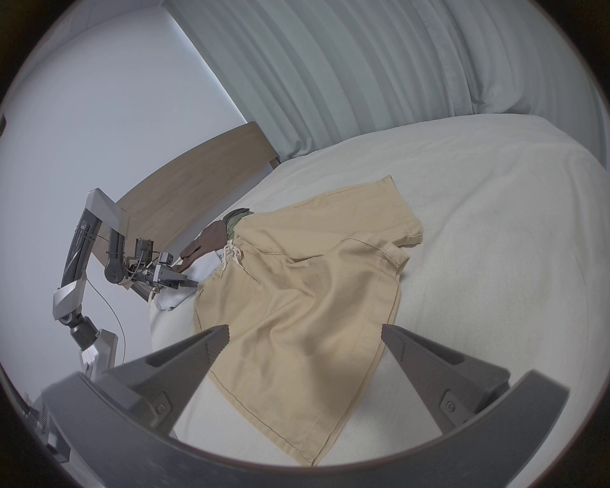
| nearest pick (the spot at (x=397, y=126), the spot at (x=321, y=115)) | the spot at (x=397, y=126) |
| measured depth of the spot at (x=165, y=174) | 77.5 centimetres |
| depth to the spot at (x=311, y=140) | 118.3 centimetres |
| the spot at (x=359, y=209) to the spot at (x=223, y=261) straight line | 37.0 centimetres |
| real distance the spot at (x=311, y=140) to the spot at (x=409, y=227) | 127.5 centimetres |
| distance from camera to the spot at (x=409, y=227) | 19.8 centimetres |
